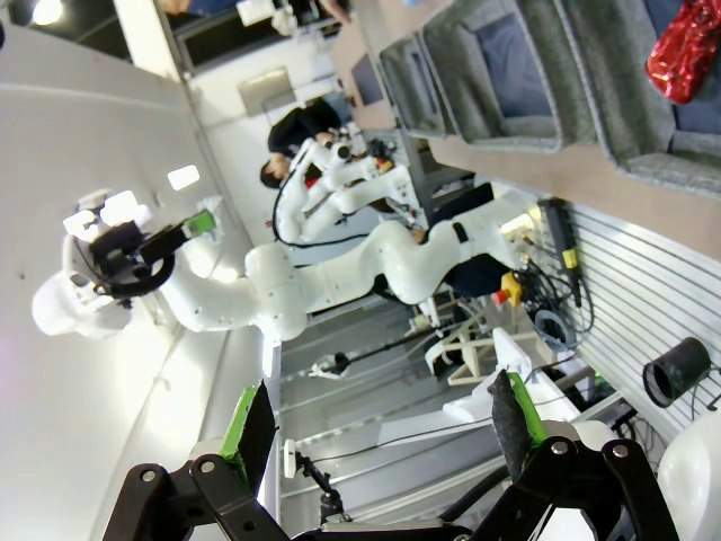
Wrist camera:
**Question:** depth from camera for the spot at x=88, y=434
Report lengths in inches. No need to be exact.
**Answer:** 63 in

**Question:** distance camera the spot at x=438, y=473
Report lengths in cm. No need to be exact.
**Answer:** 317 cm

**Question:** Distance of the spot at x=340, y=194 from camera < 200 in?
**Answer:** yep

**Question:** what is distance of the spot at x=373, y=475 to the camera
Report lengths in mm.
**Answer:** 3359 mm

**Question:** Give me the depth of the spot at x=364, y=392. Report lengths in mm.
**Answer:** 4219 mm

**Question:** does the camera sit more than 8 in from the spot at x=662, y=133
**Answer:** yep

